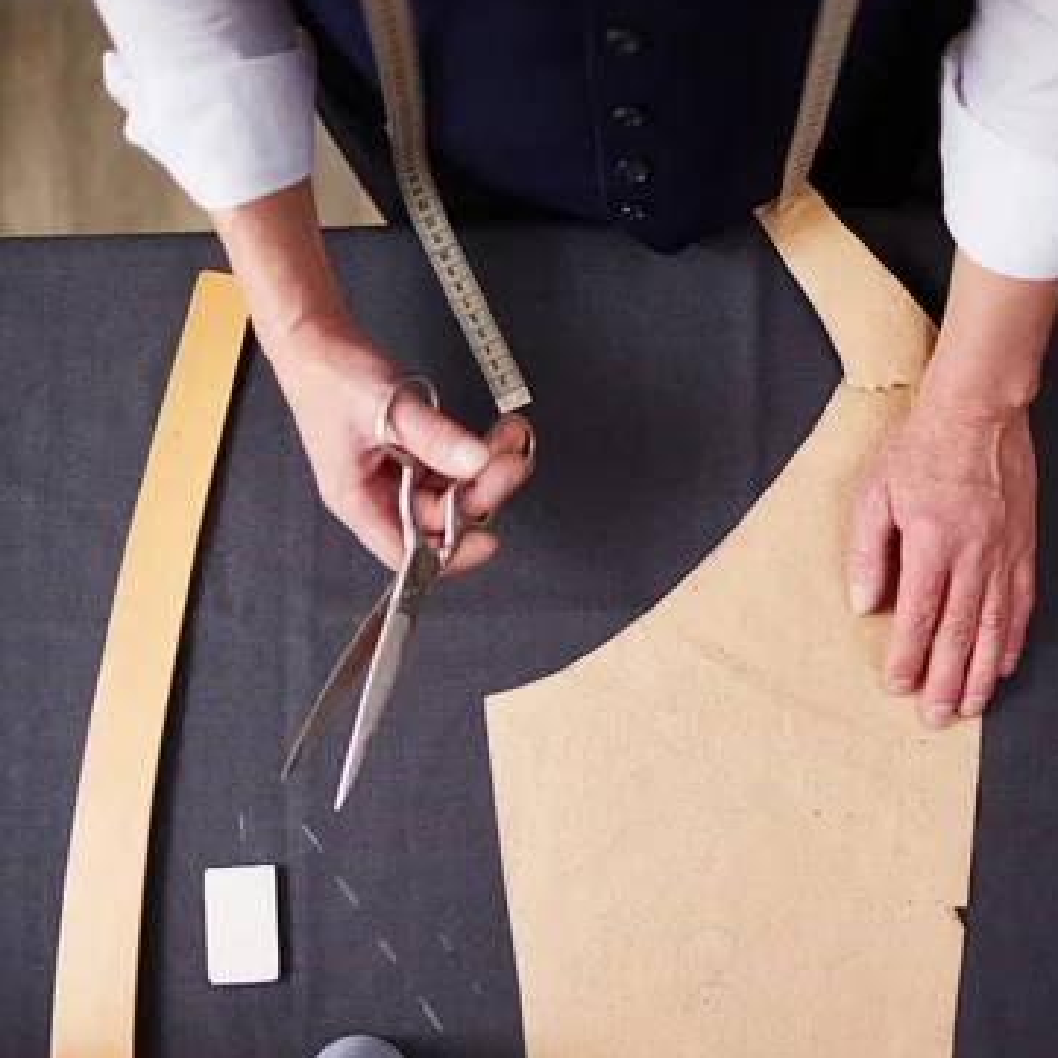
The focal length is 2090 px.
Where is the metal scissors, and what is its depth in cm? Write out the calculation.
Location: (388, 608)
Edge pixels: (335, 807), (435, 391)
Apparent span = sqrt((435 - 335)**2 + (807 - 391)**2) = 428 px
Physical span ~ 22.1 cm
Depth = focal length * physical span / apparent span = 2090 * 22.1 / 428 = 107.9 cm
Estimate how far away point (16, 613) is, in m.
1.20
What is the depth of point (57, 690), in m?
1.19
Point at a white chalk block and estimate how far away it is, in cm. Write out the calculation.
Location: (241, 924)
Edge pixels: (241, 868), (244, 980)
Apparent span = sqrt((244 - 241)**2 + (980 - 868)**2) = 112 px
Physical span ~ 6.3 cm
Depth = focal length * physical span / apparent span = 2090 * 6.3 / 112 = 117.6 cm
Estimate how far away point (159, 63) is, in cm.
102.8
